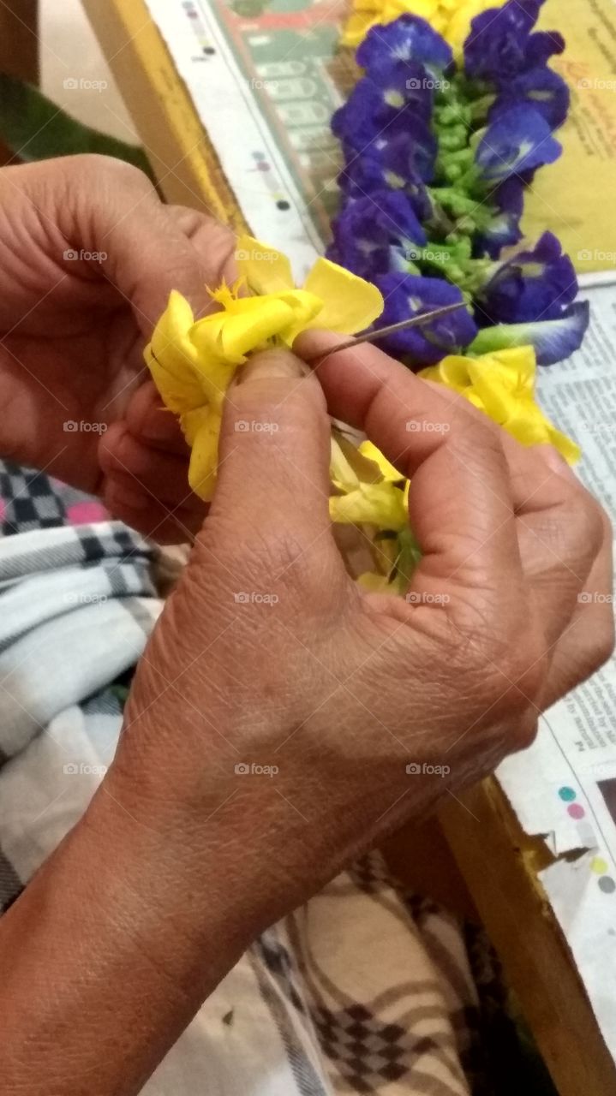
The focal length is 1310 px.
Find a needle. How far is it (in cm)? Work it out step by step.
Location: (389, 330)
Edges: (304, 360), (465, 304)
Size in the image = √((465 - 304)² + (360 - 304)²) = 170 px
True size ≈ 3.9 cm
Depth = focal length × true size / size in the image = 1310 × 3.9 / 170 = 30.1 cm
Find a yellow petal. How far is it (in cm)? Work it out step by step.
Location: (175, 356)
Edges: (171, 293), (177, 413)
Size in the image = √((177 - 171)² + (413 - 293)²) = 120 px
True size ≈ 2.8 cm
Depth = focal length × true size / size in the image = 1310 × 2.8 / 120 = 30.6 cm
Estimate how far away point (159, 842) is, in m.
0.26
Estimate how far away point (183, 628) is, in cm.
27.0
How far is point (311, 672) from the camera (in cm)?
26.4
